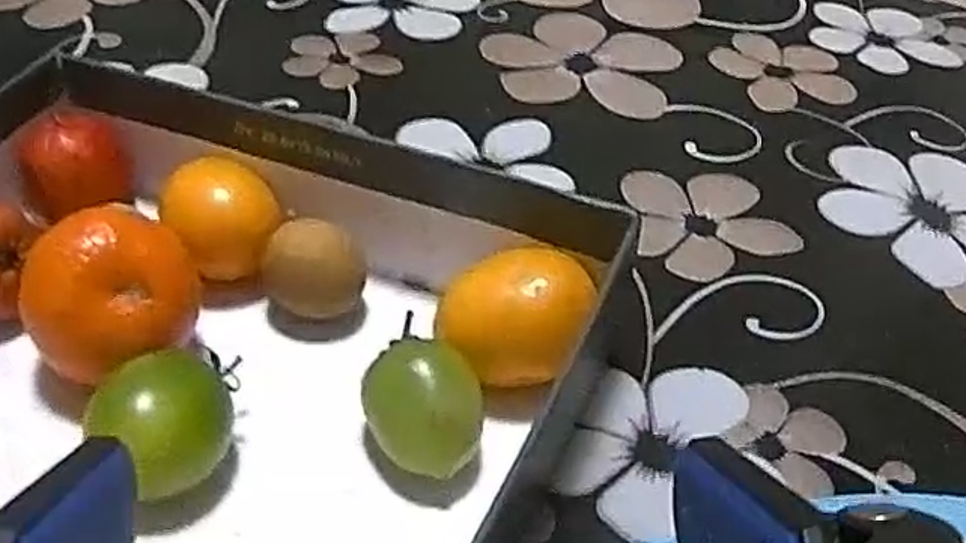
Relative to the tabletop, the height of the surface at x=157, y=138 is 2.5 centimetres.
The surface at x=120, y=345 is 2.4 centimetres above the tabletop.
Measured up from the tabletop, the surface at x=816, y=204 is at 0.0 centimetres.
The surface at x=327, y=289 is 1.5 centimetres above the tabletop.
